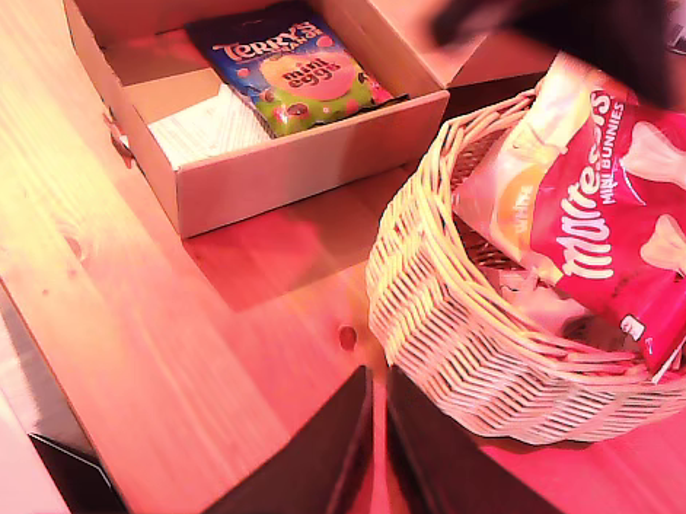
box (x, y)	(258, 179)
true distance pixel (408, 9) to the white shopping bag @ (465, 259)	No white shopping bag in view.
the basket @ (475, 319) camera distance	11.3 inches.
